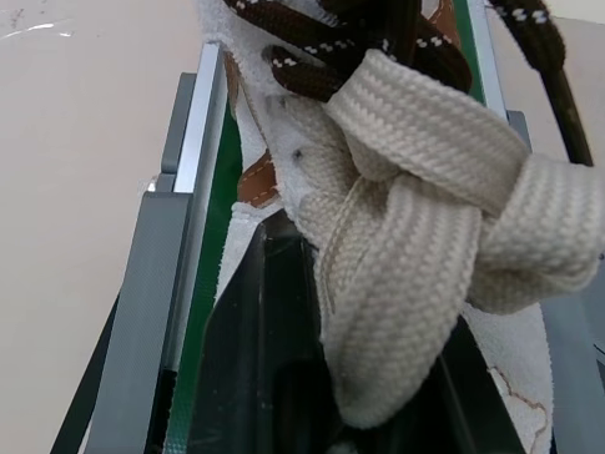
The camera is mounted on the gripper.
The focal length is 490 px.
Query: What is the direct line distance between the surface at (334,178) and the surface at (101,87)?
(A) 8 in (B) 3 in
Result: A
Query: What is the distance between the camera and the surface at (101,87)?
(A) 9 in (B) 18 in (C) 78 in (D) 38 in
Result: A
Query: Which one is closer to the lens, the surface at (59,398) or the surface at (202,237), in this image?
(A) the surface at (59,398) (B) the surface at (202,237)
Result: B
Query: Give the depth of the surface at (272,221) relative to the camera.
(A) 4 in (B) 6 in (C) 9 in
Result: A
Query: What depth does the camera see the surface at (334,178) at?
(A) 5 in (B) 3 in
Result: B
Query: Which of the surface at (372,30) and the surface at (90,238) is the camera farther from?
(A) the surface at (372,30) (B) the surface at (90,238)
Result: B
